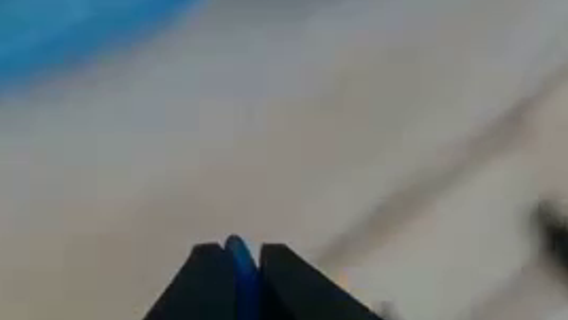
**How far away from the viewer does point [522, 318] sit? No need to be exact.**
Around 28 centimetres.

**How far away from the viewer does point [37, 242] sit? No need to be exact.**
Around 21 centimetres.

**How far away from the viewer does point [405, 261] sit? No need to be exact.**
Around 26 centimetres.

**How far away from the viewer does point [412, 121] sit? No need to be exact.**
Around 27 centimetres.

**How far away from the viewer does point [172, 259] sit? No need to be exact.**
Around 23 centimetres.

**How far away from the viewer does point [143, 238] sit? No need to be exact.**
Around 22 centimetres.

